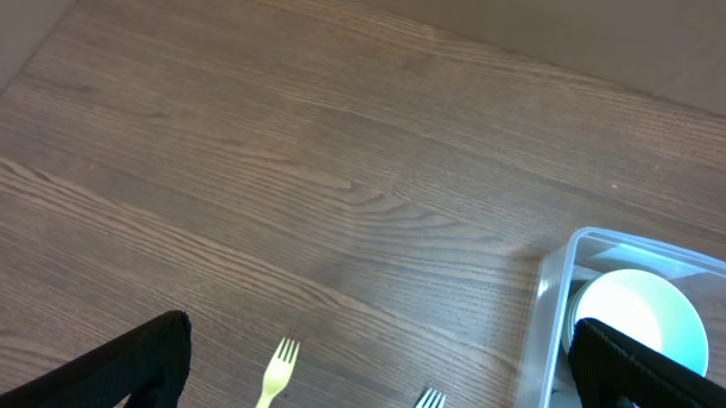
With the gripper at the image centre, which of its sides is more likely to bump the container seen at (724, 290), right or left?
Answer:
right
From the camera's view, which side of the gripper is the fork seen at (280, 367) not on, right or left?
Answer:
right
Would a rule saying the gripper must be to the right of the fork seen at (280, 367), in the camera's view, be satisfied?
Answer:
yes
